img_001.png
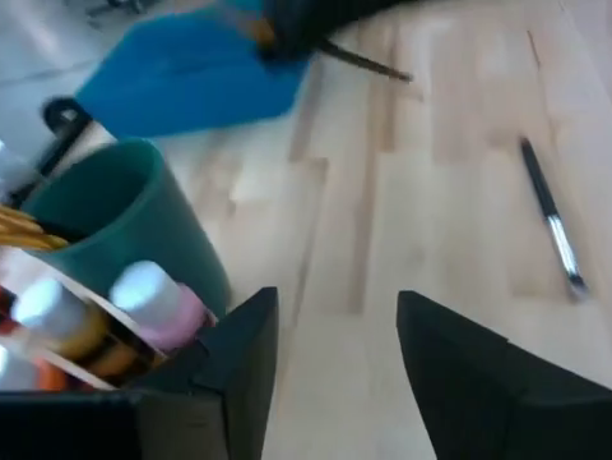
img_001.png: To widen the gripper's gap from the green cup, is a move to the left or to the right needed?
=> right
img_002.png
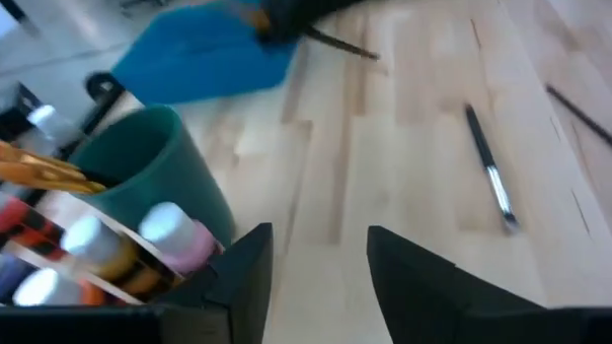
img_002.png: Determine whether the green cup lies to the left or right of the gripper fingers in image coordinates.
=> left
